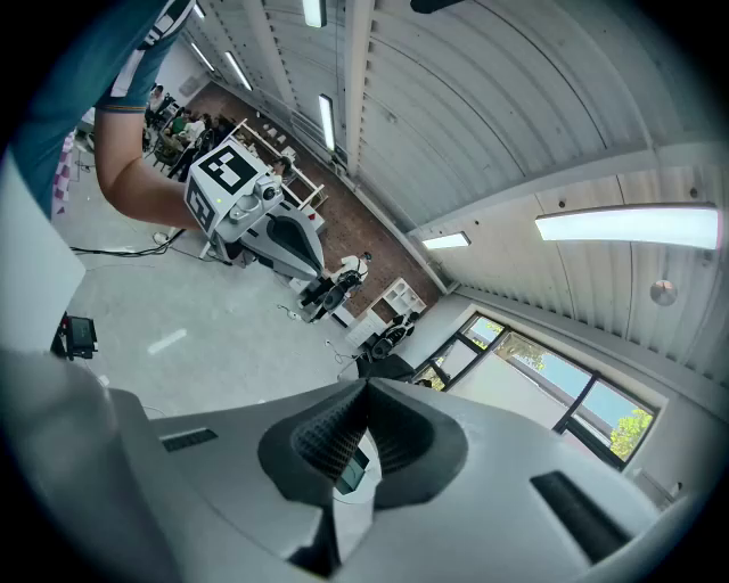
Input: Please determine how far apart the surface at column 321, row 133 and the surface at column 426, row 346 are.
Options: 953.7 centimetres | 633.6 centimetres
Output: 633.6 centimetres
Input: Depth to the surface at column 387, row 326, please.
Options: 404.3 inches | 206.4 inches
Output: 206.4 inches
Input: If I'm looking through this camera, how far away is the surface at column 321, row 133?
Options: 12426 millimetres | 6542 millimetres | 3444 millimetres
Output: 3444 millimetres
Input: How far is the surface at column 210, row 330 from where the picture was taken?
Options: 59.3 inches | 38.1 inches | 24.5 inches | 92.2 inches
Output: 59.3 inches
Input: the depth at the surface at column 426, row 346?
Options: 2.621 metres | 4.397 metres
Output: 4.397 metres
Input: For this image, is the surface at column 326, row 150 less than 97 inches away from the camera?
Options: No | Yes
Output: No
